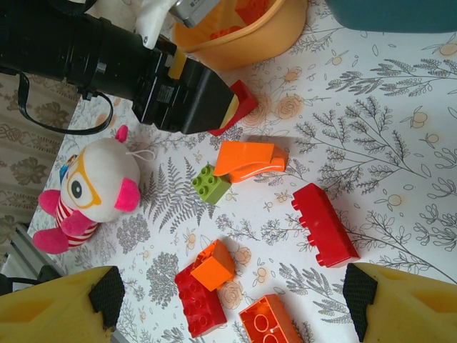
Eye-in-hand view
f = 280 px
With the least rotation, the arm should get the striped plush doll off the edge of the image. Should the camera yaw left or right? right
If you covered the half of the photo that doesn't show the striped plush doll, which half would stay visible, left or right? left
